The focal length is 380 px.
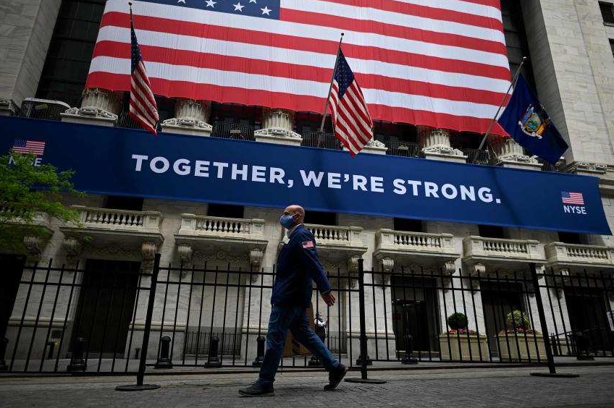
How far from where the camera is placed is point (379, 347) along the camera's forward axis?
16.6 meters

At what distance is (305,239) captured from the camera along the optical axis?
473 centimetres

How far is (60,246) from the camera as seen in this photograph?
1666 centimetres

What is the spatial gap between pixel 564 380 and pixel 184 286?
48.1 ft

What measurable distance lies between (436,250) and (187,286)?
11907 mm

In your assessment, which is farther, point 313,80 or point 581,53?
point 581,53

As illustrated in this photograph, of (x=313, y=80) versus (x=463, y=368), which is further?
(x=313, y=80)

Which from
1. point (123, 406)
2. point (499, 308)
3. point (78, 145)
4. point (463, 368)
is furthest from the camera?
point (499, 308)

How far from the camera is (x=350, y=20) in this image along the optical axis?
2180cm

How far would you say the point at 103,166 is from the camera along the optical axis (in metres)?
17.0

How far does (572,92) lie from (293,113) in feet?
60.6

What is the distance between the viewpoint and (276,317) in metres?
4.62

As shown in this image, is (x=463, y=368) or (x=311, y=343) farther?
(x=463, y=368)

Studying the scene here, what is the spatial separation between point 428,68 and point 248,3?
10485 millimetres

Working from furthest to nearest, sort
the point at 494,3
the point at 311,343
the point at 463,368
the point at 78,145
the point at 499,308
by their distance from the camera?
the point at 494,3
the point at 499,308
the point at 78,145
the point at 463,368
the point at 311,343

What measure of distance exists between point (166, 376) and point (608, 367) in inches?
397

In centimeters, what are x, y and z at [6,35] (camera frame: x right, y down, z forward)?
(-1614, -902, 2035)

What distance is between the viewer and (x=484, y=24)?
2351 centimetres

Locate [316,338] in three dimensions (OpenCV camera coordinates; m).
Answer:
(0.12, 1.68, 4.76)

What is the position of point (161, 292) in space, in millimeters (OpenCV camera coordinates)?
(-6497, 3970, 16881)

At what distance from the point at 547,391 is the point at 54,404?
543cm

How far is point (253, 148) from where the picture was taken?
18.8m

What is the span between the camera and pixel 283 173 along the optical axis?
60.7 ft
